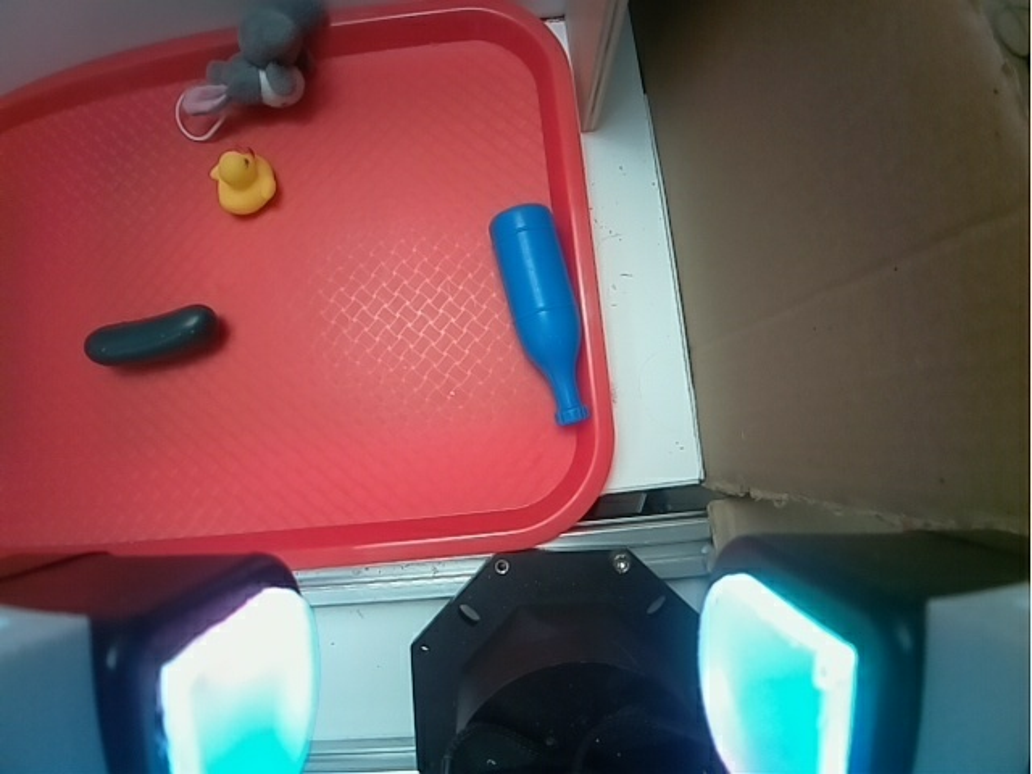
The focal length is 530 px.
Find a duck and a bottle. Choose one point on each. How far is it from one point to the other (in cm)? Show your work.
Duck: pixel (244, 183), depth ≈ 27.9 cm
Bottle: pixel (542, 305), depth ≈ 26.0 cm
Gap in the image plane ≈ 17.2 cm
Depth gap = 27.9 − 26.0 = 1.9 cm
Straight-line distance = √(gap in the image plane² + depth gap²) = √(17.2² + 1.9²) = 17.3 cm
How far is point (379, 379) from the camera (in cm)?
28.7
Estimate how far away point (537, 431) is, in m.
0.282
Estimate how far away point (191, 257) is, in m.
0.295
